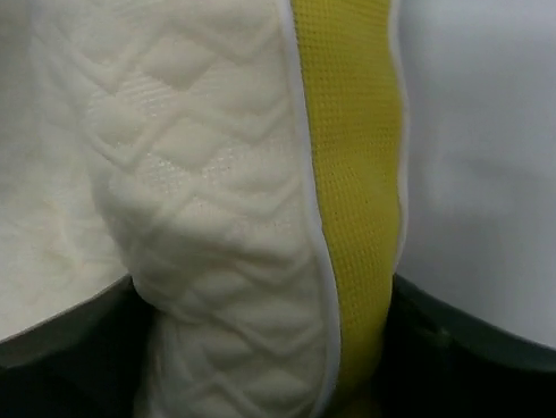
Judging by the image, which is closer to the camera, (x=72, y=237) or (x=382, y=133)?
(x=382, y=133)

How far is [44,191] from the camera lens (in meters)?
0.154

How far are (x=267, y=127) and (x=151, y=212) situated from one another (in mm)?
31

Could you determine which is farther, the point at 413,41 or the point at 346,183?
the point at 413,41

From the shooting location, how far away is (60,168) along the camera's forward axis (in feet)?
0.487

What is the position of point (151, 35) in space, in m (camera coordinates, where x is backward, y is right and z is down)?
(-0.094, -0.027, -0.037)

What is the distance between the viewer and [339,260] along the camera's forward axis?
0.094m

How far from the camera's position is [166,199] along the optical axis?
95 mm

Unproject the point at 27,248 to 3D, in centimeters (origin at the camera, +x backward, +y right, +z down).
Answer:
(-15.7, -9.0, 1.4)

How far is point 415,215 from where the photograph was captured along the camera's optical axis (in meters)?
0.136

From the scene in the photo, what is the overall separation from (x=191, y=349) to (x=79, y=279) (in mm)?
68

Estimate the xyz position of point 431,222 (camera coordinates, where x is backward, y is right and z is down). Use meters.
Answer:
(-0.134, 0.046, 0.004)

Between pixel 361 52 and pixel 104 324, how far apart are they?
0.082m

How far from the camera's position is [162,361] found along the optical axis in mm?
106

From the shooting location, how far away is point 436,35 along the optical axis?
131 mm

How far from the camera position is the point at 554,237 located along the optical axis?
0.392ft

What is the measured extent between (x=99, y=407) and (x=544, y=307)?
0.114 meters

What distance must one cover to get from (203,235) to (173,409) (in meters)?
0.044

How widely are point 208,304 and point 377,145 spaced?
5.3 centimetres

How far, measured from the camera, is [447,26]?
0.130 m

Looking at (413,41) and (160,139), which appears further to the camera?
(413,41)
